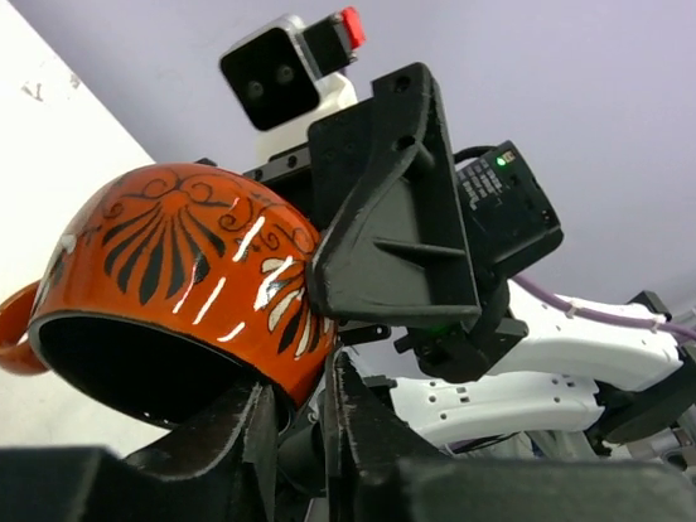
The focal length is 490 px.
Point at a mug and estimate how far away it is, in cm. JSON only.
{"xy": [169, 299], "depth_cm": 10.6}
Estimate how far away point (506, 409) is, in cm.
44.4
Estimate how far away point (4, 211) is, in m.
0.438
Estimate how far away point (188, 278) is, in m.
0.109
